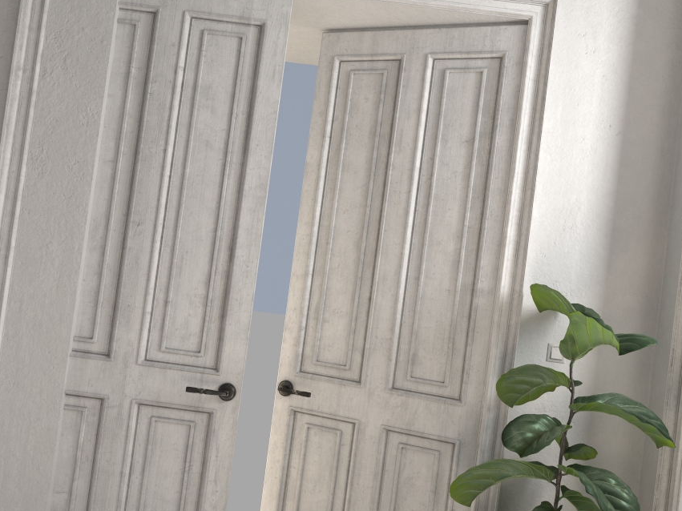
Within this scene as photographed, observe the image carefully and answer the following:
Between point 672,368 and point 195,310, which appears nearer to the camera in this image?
point 672,368

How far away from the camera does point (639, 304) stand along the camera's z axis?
3156mm

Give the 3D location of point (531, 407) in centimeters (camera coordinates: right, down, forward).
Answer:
(84, 67, 313)

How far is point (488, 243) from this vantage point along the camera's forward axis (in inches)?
126

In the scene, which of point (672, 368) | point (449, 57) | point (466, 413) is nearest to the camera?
point (672, 368)

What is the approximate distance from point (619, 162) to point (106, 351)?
8.06 ft

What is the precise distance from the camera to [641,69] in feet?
10.6

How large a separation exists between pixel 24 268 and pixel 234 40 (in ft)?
4.60

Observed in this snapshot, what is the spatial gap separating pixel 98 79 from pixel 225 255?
3.21ft

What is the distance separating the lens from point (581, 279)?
317 centimetres

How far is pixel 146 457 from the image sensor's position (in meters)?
3.15

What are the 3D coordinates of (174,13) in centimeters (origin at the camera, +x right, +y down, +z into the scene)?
(-76, -110, 327)

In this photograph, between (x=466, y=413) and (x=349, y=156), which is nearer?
(x=466, y=413)

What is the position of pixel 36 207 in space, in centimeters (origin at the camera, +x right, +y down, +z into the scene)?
(-137, -21, 319)

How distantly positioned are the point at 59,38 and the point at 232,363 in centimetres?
167

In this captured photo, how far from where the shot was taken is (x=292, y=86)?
42525 millimetres

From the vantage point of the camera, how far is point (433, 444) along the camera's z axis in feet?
10.6

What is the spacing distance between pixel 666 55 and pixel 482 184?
3.25 feet

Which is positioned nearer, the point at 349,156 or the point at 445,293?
the point at 445,293

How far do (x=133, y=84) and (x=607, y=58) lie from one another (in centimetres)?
214

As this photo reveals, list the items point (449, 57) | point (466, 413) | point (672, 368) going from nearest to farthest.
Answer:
point (672, 368) → point (466, 413) → point (449, 57)

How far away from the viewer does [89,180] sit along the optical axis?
320 cm

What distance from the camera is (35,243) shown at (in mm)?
3184
